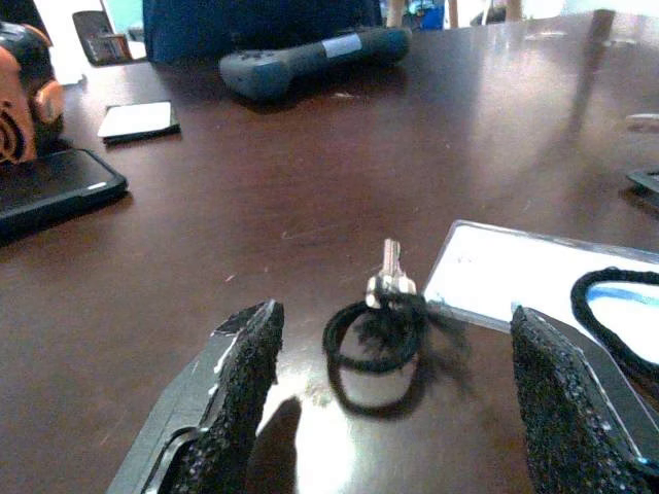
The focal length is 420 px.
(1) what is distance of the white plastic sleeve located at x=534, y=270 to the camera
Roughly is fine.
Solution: about 0.17 m
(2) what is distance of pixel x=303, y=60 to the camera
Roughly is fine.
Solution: about 0.38 m
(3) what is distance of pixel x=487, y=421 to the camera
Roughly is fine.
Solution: about 0.11 m
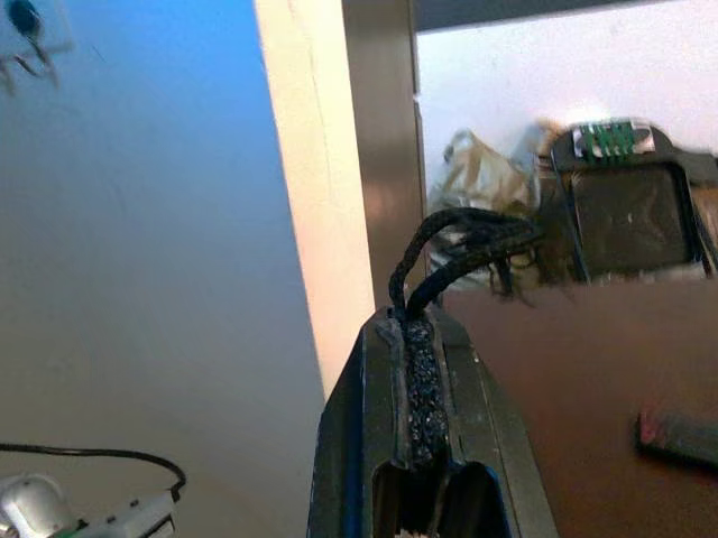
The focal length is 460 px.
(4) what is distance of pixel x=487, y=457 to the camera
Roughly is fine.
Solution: about 0.07 m
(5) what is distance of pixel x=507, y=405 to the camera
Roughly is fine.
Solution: about 0.08 m
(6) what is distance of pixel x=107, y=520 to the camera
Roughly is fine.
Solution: about 0.31 m
